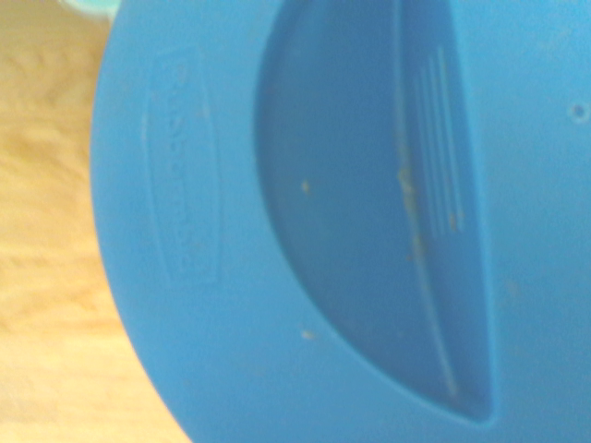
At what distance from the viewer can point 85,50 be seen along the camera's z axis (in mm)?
382

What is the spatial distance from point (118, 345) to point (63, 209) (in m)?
0.094

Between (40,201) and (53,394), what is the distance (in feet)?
0.393

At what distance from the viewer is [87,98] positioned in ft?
1.232

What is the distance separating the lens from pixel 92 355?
0.341 m

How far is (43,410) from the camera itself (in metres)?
0.334

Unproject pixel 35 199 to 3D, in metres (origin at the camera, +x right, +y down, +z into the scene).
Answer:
(-0.167, -0.011, 0.361)

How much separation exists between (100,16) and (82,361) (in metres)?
0.228

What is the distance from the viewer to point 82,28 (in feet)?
1.265

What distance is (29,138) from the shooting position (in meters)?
0.369

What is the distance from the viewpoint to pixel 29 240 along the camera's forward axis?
356 mm

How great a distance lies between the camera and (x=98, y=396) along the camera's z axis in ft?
1.103

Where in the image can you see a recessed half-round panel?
(369, 204)

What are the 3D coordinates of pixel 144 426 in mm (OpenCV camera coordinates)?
(-90, 124, 333)

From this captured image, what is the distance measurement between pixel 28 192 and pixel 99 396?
0.136m
